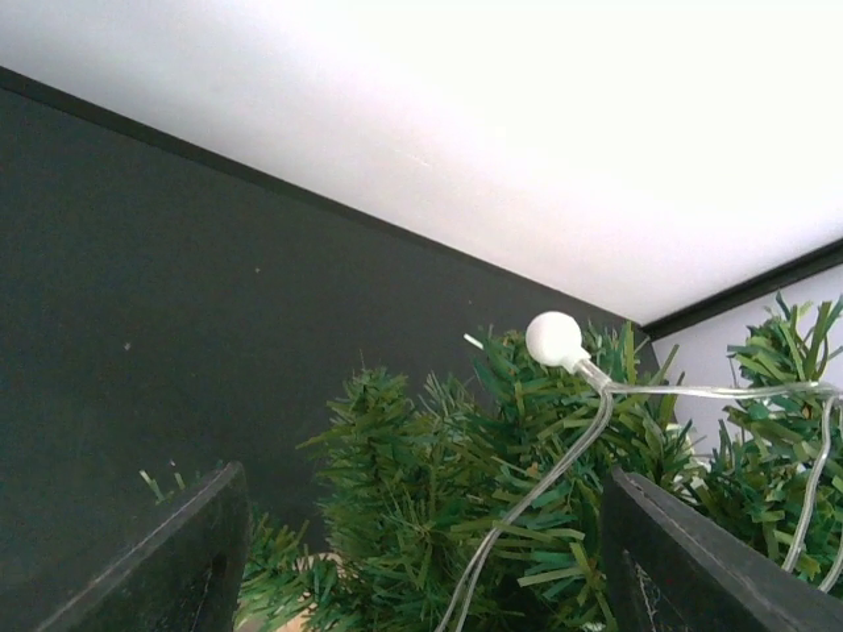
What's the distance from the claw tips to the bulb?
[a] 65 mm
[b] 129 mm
[a] 65 mm
